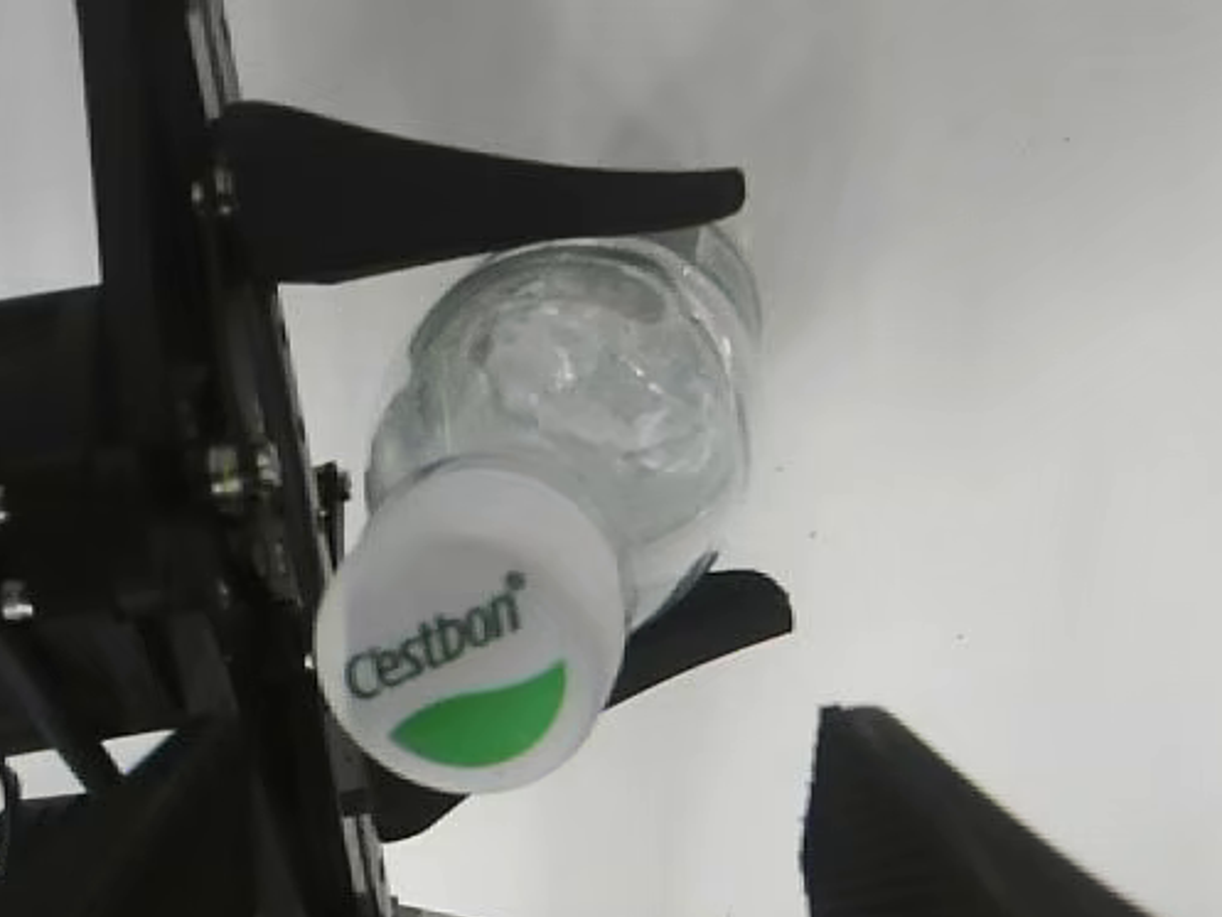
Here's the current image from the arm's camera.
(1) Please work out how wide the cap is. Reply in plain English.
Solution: 0.031 m wide.
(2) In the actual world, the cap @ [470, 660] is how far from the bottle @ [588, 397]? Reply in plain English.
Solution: It comes to 0.061 m.
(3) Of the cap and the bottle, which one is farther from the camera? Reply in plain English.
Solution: The bottle, I'd say.
